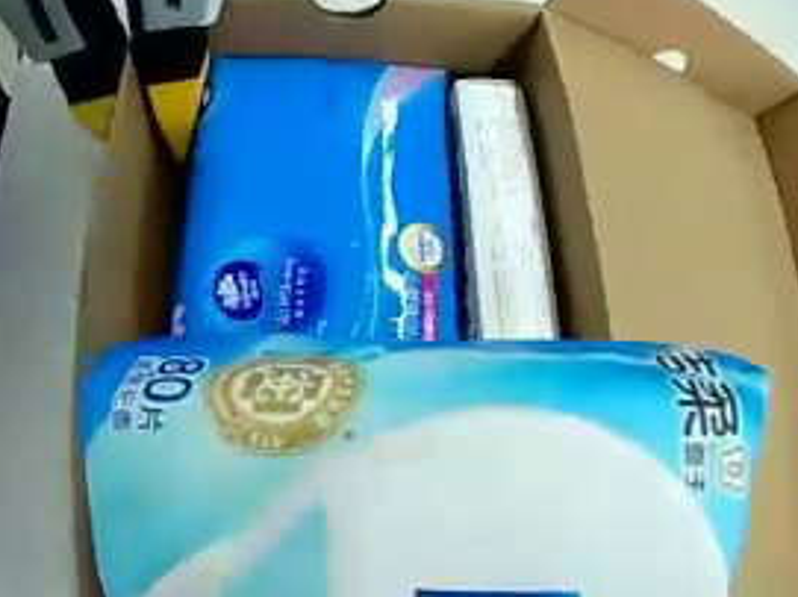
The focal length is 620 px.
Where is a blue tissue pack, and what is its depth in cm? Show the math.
Location: (322, 201)
Opposite edges: (188, 194), (453, 204)
Span in the image = sqrt((453 - 188)^2 + (204 - 194)^2) = 265 px
Real span ≈ 9.5 cm
Distance from the camera = focal length * real span / span in the image = 620 * 9.5 / 265 = 22.2 cm
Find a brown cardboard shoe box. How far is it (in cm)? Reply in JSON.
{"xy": [696, 195], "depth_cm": 22.2}
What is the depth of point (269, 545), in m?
0.07
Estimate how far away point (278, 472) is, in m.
0.07
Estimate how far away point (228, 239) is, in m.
0.20
